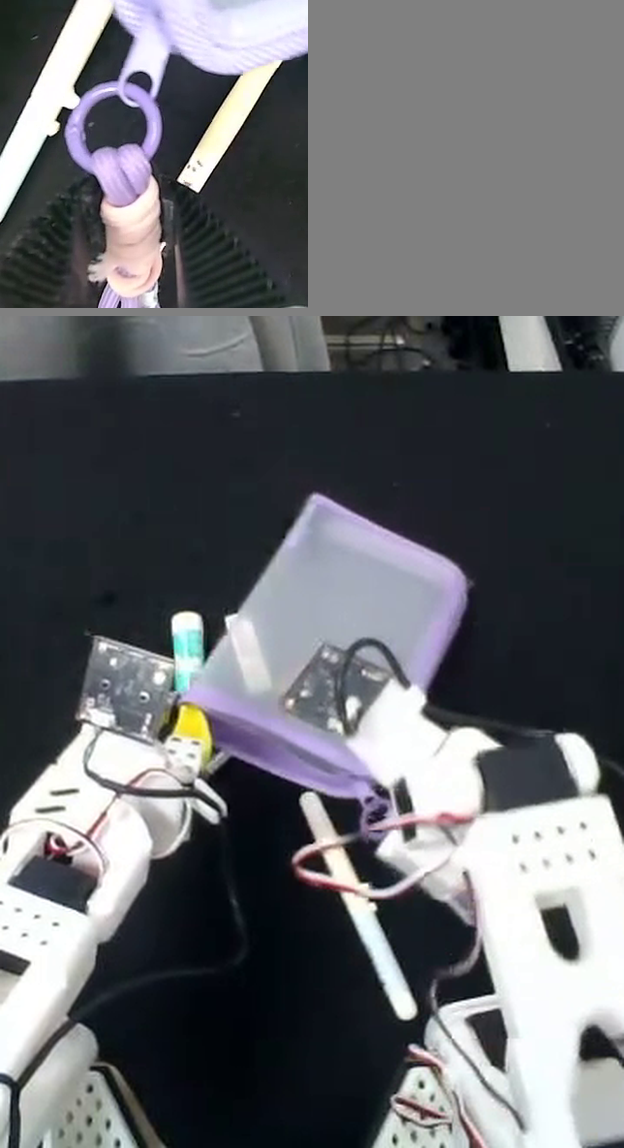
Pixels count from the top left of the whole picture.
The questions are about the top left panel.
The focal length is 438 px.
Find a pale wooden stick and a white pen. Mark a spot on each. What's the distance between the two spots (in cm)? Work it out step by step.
Pale wooden stick: pixel (229, 123), depth ≈ 18.0 cm
White pen: pixel (35, 137), depth ≈ 17.2 cm
Gap in the image plane ≈ 7.7 cm
Depth gap = 18.0 - 17.2 = 0.8 cm
Total distance = √(gap in the image plane² + depth gap²) = √(7.7² + 0.8²) = 7.7 cm
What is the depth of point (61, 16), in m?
0.164
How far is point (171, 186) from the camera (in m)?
0.128
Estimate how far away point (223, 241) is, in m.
0.103
